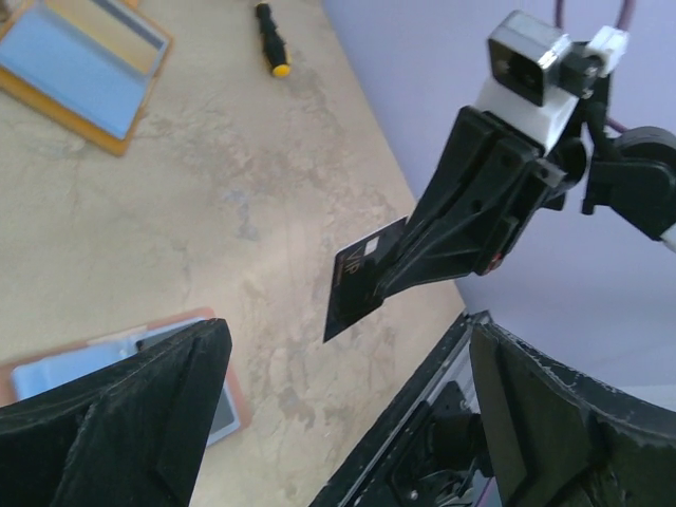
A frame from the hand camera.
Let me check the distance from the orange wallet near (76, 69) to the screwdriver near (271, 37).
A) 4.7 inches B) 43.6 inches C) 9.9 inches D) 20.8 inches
C) 9.9 inches

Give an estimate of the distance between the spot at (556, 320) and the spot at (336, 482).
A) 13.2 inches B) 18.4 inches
B) 18.4 inches

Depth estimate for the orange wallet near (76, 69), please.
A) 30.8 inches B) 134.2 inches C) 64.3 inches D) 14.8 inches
D) 14.8 inches

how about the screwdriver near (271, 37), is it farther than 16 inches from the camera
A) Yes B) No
A) Yes

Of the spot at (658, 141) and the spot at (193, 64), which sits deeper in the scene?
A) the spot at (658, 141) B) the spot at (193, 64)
B) the spot at (193, 64)

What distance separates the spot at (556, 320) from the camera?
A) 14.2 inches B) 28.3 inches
B) 28.3 inches

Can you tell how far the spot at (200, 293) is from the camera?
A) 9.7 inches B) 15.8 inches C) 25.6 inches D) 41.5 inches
B) 15.8 inches

